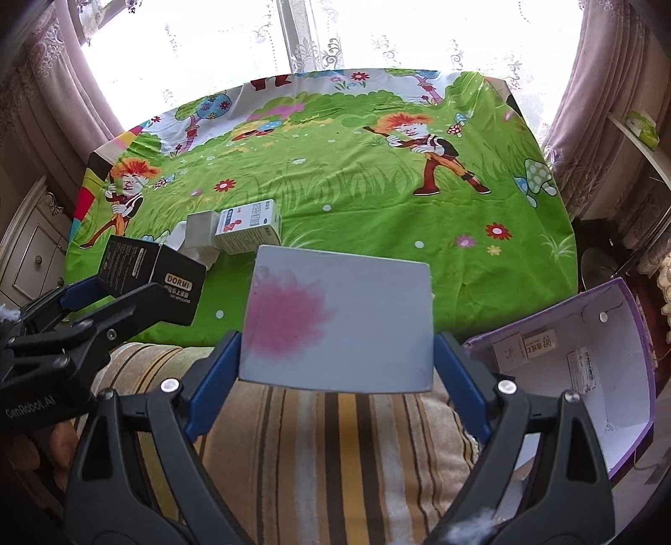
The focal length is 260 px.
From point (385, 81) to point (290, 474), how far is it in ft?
2.297

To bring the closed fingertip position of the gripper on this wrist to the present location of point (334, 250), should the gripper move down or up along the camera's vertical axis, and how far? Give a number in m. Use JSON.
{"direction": "up", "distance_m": 0.048}

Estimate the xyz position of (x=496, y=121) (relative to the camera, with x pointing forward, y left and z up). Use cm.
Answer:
(32.7, -26.2, 23.3)

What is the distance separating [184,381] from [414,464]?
4.65 inches

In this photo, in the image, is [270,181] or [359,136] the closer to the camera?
[270,181]

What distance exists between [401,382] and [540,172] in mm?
362

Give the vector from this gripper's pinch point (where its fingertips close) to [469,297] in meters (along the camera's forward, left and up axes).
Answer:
(0.103, -0.128, 0.001)

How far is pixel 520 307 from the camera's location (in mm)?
217

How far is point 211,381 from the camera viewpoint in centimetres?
7.6

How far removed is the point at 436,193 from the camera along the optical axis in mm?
316

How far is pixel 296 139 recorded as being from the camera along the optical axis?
430 mm

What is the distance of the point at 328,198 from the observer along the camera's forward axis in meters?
0.326

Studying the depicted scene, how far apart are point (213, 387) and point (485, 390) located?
0.308 feet

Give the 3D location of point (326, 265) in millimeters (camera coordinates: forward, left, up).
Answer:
(120, 6, -2)

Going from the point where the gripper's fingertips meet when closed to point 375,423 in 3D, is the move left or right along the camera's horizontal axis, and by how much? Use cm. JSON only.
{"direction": "right", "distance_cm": 1.9}

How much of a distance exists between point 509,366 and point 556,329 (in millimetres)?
131

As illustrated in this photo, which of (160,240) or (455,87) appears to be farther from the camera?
(455,87)

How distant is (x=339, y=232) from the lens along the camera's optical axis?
0.966ft

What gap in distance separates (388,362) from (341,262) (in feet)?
0.166

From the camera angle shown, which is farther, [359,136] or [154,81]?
[154,81]

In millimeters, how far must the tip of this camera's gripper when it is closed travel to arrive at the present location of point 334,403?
47

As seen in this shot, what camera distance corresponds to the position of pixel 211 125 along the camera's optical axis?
0.532 meters

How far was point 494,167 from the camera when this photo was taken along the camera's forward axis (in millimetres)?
323

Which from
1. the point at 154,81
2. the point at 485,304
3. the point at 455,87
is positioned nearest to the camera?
the point at 485,304

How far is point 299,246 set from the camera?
0.952ft

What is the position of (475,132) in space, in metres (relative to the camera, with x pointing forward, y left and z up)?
(0.364, -0.237, 0.224)

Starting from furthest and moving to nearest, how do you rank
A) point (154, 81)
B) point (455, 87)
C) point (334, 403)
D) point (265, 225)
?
point (154, 81) → point (455, 87) → point (265, 225) → point (334, 403)
